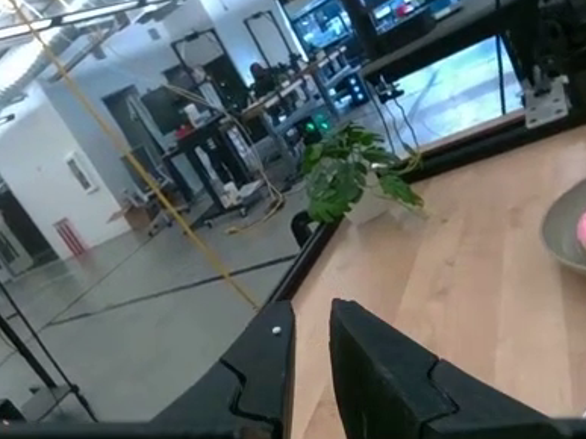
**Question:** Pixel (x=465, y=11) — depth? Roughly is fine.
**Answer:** Approximately 1.1 m

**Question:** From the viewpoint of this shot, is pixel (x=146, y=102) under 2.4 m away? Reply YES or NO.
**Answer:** NO

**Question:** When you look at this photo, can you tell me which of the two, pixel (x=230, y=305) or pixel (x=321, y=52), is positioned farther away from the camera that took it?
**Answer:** Pixel (x=321, y=52)

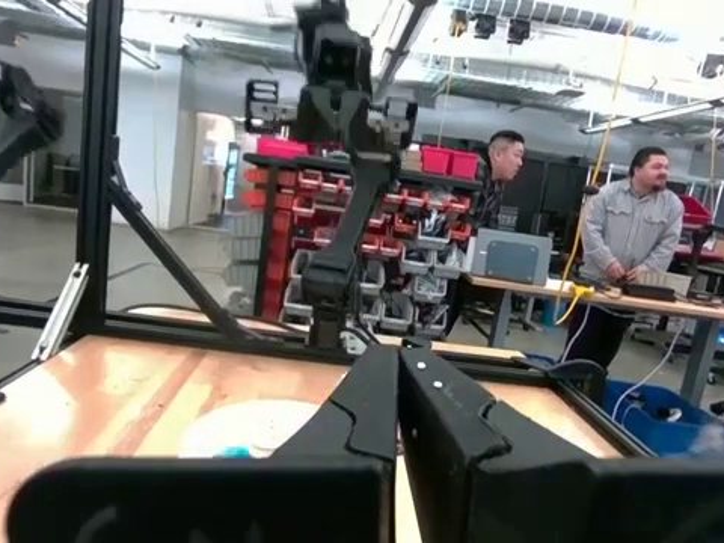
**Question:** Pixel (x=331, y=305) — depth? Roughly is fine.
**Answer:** Approximately 0.8 m

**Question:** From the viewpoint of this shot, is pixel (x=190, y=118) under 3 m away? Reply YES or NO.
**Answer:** NO

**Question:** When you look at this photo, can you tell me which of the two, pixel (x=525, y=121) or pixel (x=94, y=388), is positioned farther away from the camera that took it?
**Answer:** Pixel (x=525, y=121)

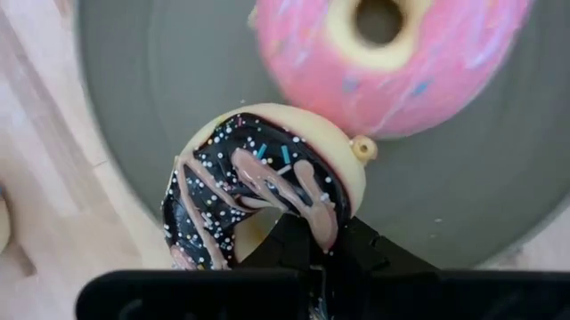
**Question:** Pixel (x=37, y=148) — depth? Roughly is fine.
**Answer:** Approximately 0.2 m

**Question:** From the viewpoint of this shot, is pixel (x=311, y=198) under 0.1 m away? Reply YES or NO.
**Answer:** YES

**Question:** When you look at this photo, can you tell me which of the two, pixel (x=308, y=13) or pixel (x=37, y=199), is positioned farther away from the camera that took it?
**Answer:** Pixel (x=37, y=199)

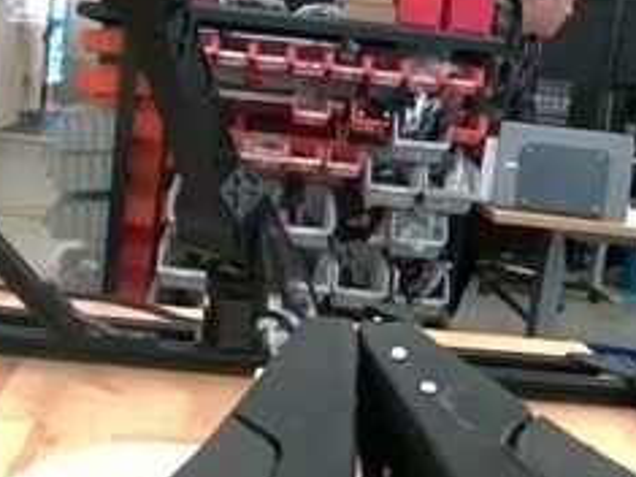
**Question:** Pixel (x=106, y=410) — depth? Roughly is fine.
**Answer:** Approximately 0.6 m

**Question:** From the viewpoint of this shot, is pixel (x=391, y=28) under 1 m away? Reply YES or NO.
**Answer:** NO

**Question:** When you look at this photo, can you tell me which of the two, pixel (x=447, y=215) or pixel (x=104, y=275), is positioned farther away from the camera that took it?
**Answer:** Pixel (x=104, y=275)

